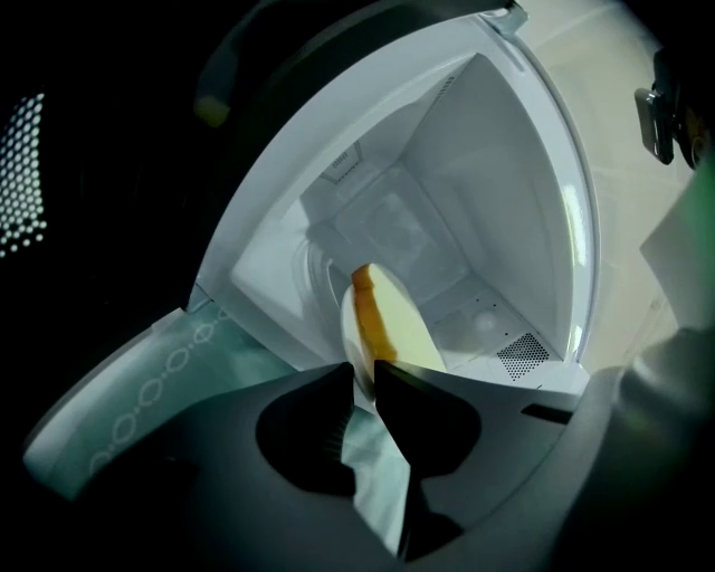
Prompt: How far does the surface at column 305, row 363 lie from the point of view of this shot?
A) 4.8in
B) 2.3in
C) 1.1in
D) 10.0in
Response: A) 4.8in

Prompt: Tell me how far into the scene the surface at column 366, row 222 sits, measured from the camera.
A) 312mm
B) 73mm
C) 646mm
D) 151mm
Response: A) 312mm

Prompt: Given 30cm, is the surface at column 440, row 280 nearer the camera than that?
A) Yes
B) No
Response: B) No

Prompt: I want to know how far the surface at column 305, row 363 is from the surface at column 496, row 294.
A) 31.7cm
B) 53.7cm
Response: A) 31.7cm

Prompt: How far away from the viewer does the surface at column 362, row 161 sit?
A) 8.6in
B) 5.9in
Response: A) 8.6in

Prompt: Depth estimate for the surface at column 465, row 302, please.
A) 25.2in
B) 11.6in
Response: B) 11.6in

